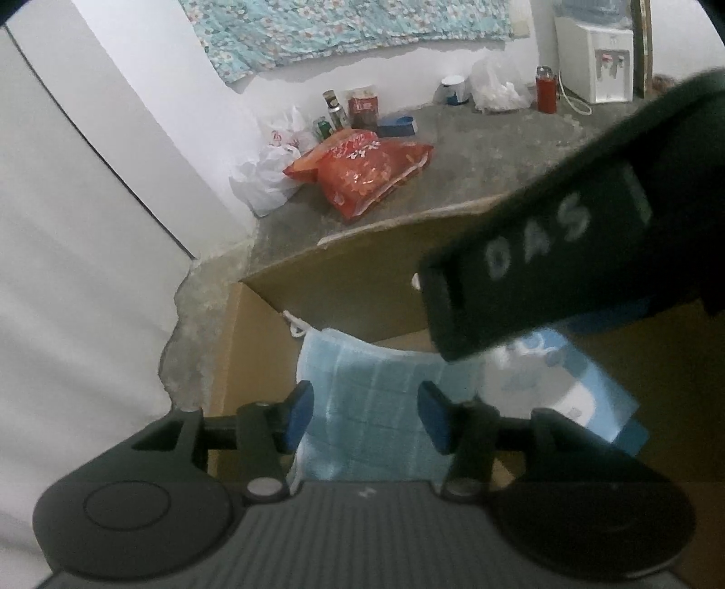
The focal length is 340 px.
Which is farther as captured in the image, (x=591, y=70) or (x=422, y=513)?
(x=591, y=70)

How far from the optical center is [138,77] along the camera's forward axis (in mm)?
650

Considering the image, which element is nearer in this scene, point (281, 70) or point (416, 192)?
point (416, 192)

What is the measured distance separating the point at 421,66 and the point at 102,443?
5.842 feet

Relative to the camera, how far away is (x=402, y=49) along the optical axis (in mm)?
1101

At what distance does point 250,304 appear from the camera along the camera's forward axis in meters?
0.224

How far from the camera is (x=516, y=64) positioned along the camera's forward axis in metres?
1.106

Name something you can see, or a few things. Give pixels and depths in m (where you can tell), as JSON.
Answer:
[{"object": "cardboard box", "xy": [358, 280], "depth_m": 0.225}, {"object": "red snack bag", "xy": [363, 167], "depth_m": 0.993}, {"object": "water dispenser", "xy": [593, 49]}]

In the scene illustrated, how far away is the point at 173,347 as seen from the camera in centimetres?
101.2

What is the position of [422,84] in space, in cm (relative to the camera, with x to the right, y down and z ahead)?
(26.0, -99.2, 124.9)

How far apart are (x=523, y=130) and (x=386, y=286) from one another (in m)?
1.175

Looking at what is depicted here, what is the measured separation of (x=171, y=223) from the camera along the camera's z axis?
1.076 m

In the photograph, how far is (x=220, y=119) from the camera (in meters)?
1.063

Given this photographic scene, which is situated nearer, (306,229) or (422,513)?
(422,513)

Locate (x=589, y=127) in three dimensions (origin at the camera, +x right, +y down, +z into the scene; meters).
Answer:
(0.849, -0.679, 0.928)

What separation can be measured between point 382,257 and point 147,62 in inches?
43.94

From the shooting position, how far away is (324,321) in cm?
25.4

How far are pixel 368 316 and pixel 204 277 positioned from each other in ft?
3.553
